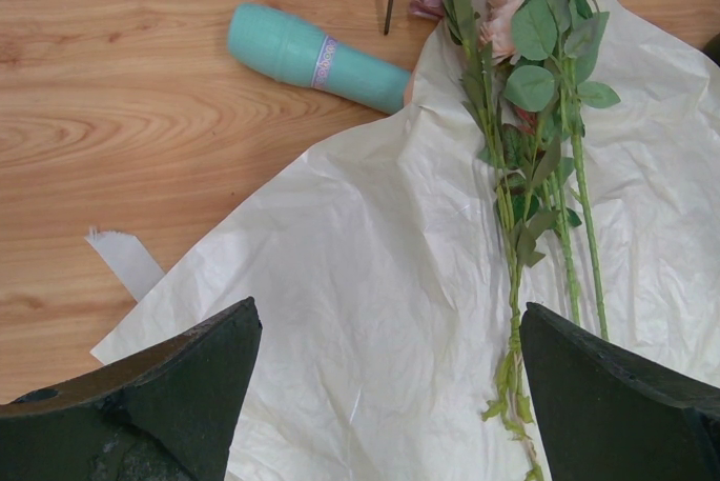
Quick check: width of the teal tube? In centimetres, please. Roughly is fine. 4 centimeters
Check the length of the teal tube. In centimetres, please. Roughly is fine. 12 centimeters
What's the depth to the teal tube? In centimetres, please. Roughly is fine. 30 centimeters
